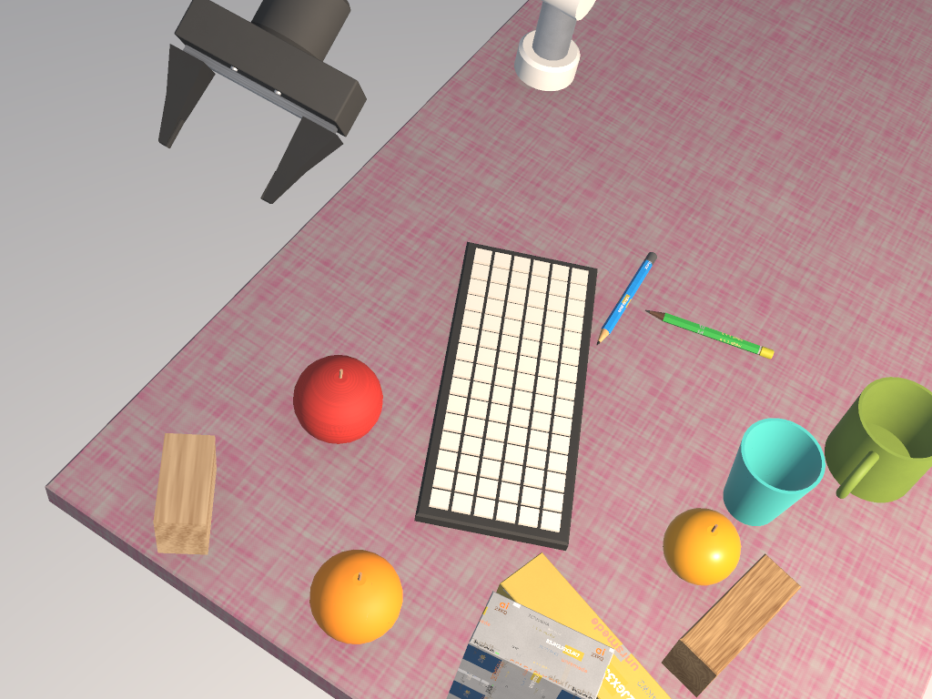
The 3D distance between the spot at pixel (x=760, y=14) and the pencil at (x=627, y=296) comes to 492 mm.
Of the spot at pixel (x=6, y=327) and the cup at (x=776, y=465), the more remote from the camera is the spot at pixel (x=6, y=327).
The depth of the pencil at (x=627, y=296) is 1187 mm.
The vector from the block at (x=185, y=494) to the cup at (x=776, y=465) has a length of 506 mm.
The scene depth at the block at (x=185, y=494) is 952 mm.
The distance separating the spot at pixel (x=369, y=286) and the spot at pixel (x=255, y=20) is roughly 366 mm.
